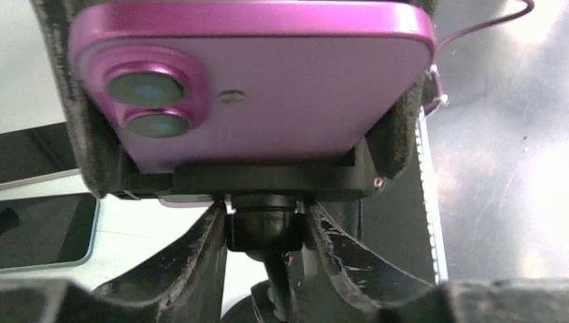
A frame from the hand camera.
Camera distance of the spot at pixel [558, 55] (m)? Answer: 0.486
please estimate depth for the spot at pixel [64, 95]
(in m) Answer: 0.086
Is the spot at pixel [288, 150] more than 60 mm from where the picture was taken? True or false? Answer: true
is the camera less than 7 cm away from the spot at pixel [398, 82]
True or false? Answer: false
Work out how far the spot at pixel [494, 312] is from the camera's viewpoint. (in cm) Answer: 3.2
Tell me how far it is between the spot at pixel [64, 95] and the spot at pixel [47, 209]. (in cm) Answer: 33.6
